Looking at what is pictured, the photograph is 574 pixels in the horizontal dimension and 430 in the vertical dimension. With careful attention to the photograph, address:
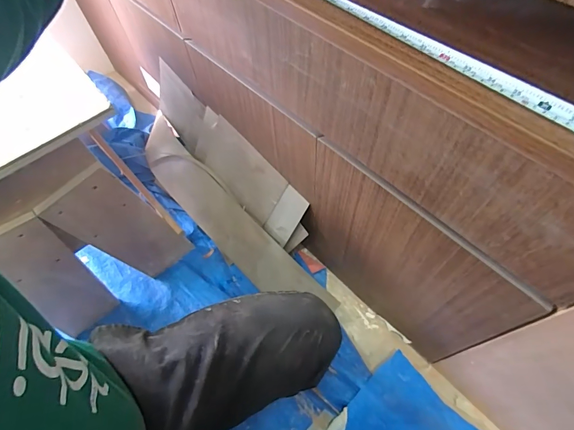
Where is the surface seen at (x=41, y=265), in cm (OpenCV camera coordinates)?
(-47.9, 9.9, 67.5)

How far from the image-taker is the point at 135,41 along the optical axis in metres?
0.959

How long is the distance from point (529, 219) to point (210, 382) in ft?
1.509

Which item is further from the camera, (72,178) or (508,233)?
(72,178)

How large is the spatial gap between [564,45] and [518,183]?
14.7 cm

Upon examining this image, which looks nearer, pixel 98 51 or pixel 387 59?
pixel 387 59

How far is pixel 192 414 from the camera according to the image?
475 millimetres

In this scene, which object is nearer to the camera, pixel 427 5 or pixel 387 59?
pixel 387 59

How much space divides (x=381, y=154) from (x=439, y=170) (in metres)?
0.081

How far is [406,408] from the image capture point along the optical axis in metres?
0.721

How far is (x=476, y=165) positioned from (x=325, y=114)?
0.222 metres

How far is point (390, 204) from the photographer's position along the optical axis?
0.521m

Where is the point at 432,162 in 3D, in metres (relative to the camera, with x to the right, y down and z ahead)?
(0.169, -0.061, 0.399)

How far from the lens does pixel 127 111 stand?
4.019 ft

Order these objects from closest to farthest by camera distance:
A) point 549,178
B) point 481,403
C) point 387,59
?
1. point 549,178
2. point 387,59
3. point 481,403

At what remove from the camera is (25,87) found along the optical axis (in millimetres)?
574

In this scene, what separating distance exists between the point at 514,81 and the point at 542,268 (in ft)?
0.668

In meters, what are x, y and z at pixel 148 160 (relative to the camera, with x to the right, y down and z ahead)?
(-0.415, -0.162, 1.033)

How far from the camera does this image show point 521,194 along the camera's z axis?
1.107 ft

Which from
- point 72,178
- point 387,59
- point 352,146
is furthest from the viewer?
point 72,178

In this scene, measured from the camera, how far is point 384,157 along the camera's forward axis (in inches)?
17.96

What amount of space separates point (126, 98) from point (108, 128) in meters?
0.156

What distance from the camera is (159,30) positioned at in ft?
2.559
